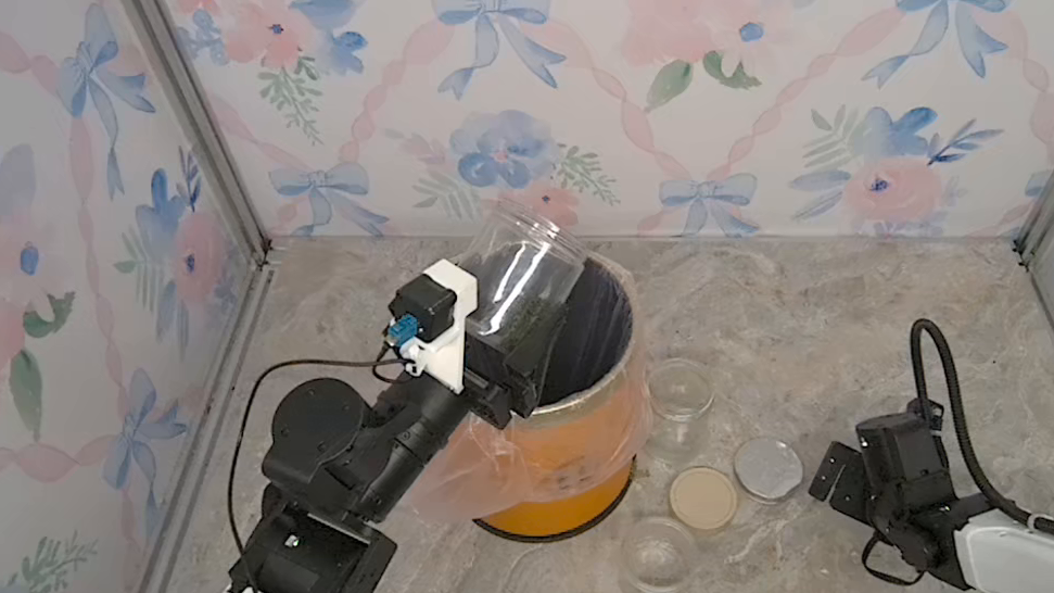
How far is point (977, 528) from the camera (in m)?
0.643
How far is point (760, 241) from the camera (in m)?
1.260
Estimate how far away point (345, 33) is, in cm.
100.8
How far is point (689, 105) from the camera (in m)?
1.092
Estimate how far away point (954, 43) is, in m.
1.020
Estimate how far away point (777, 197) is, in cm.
123.4
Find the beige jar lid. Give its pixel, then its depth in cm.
(702, 499), 95.4 cm
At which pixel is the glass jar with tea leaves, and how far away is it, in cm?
(681, 392), 94.2 cm
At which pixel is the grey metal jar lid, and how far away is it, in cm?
(767, 469), 99.0 cm
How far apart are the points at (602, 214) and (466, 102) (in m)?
0.270
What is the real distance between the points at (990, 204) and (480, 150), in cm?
76.9
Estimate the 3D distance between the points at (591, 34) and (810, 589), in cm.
71.4
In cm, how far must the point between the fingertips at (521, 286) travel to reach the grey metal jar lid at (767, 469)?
48.9
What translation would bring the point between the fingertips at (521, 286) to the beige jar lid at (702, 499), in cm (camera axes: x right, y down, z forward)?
18.3, 23.5, 31.8
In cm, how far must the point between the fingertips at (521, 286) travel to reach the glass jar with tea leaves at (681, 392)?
36.0
